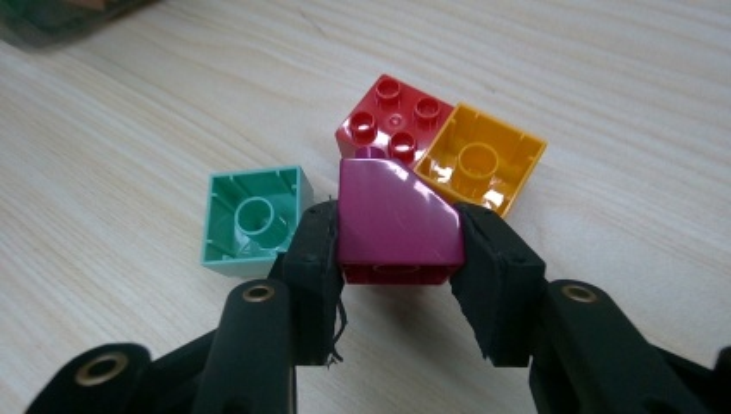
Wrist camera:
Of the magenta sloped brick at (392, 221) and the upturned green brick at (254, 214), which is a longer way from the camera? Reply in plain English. In this photo, of the magenta sloped brick at (392, 221) and the upturned green brick at (254, 214), the more distant one is the upturned green brick.
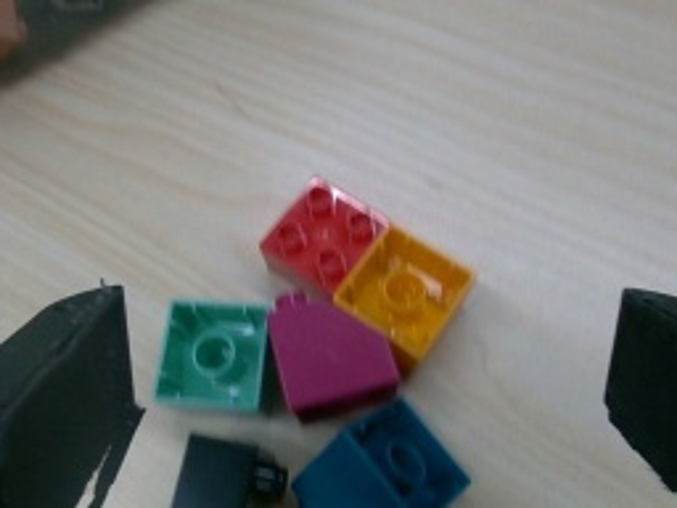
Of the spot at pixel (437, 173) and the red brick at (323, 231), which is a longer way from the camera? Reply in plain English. In this photo, of the spot at pixel (437, 173) and the red brick at (323, 231), the more distant one is the spot at pixel (437, 173).
